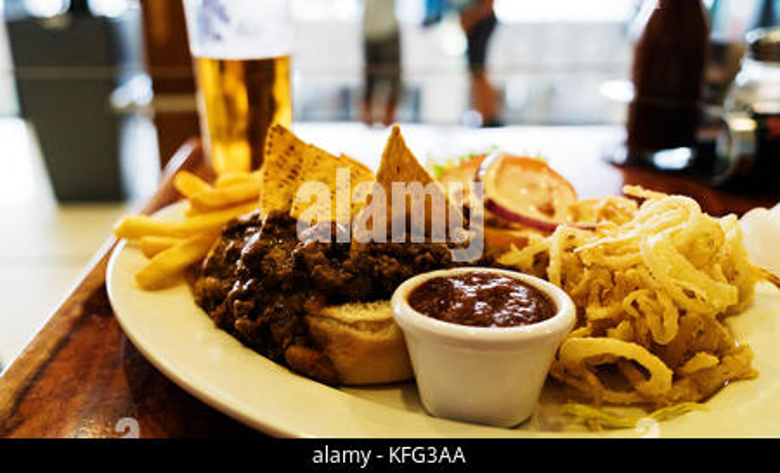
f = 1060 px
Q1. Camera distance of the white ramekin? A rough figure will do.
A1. 38 cm

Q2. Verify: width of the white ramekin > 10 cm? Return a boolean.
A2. false

